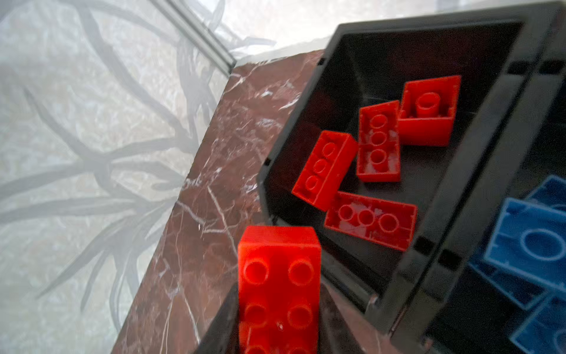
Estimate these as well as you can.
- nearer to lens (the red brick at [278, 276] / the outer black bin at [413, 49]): red brick
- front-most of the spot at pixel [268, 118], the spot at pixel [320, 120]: spot at pixel [320, 120]
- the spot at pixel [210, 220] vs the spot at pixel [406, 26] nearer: spot at pixel [406, 26]
